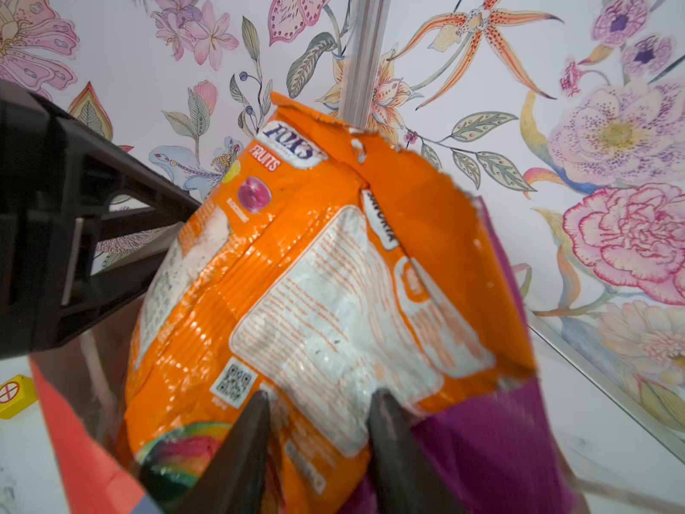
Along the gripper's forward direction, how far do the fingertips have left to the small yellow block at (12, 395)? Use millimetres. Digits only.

147

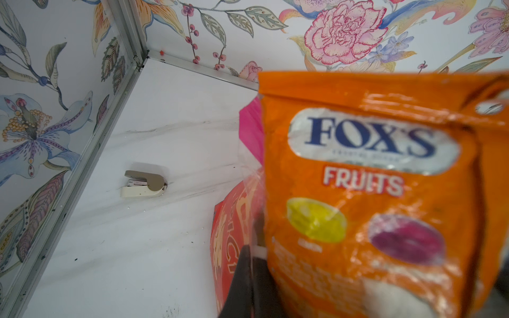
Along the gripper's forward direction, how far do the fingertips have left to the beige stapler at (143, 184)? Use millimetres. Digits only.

180

